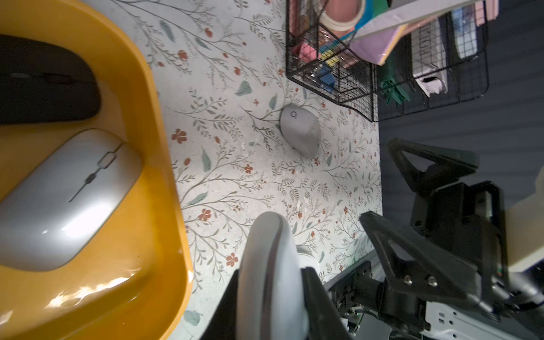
(1) Sweeping your eyes across the image from right to left, which do you reach first, the white mouse at 300,133 or the silver mouse at 64,200?
Solution: The white mouse.
(2) Suppose the white mouse at 300,133 were placed in the silver mouse at 64,200's spot. Would it appear larger in the camera image than it does now?
Solution: Yes.
(3) At a constant speed, which of the white mouse at 300,133 or the black mouse at 44,85 would the camera reach later if heading straight for it?
Solution: The white mouse.
(4) If I tell you to grab whichever is farther left in the image, which do you take, the silver mouse at 64,200 or the white mouse at 300,133?
Solution: The silver mouse.
